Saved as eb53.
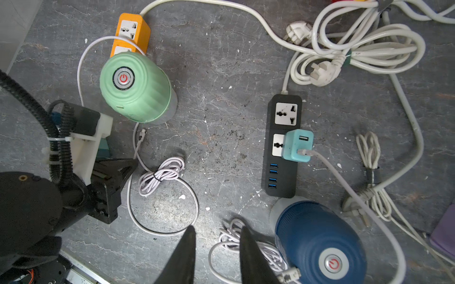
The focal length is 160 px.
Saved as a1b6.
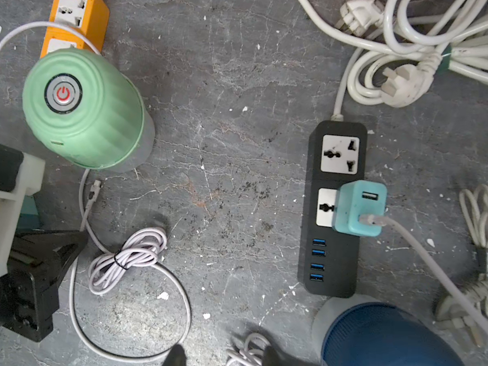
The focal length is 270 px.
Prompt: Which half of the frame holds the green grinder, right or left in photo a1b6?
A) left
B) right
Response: A

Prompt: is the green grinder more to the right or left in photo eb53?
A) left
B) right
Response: A

